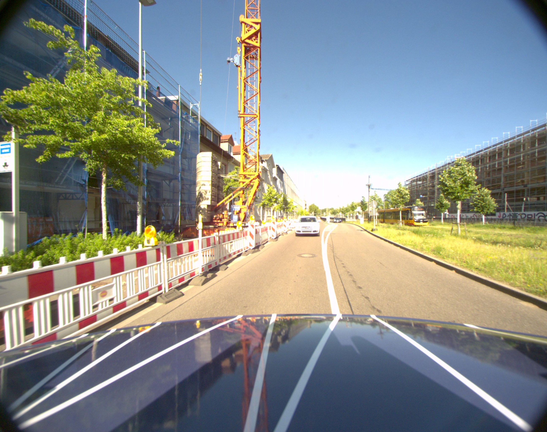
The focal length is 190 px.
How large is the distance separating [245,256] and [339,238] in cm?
914

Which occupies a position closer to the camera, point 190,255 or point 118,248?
point 190,255

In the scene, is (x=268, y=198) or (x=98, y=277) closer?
(x=98, y=277)

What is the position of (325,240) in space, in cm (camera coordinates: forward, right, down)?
(1379, 366, 157)

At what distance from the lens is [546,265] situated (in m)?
5.78

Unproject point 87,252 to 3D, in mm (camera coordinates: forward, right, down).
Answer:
(5293, -5168, 947)

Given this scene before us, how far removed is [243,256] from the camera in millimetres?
7875

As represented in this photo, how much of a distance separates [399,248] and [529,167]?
6201 centimetres

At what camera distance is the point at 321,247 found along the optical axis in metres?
10.7

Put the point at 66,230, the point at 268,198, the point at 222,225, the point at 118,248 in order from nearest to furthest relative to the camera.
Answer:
the point at 118,248 < the point at 66,230 < the point at 222,225 < the point at 268,198

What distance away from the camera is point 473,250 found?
8011 millimetres

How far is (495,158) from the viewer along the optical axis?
55.4 m

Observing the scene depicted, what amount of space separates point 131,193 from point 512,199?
8395 centimetres

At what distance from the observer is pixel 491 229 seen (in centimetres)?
2473

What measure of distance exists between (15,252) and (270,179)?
3975 centimetres

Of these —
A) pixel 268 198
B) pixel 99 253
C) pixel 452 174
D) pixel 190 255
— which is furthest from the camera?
pixel 268 198

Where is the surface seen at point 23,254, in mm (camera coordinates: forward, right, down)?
(4820, -6297, 899)

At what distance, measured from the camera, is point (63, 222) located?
798cm

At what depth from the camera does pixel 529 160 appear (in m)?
40.7

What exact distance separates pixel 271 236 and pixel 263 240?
6.37 ft

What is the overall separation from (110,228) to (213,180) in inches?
228

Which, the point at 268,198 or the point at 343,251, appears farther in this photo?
the point at 268,198

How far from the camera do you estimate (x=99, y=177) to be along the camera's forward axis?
24.1 feet
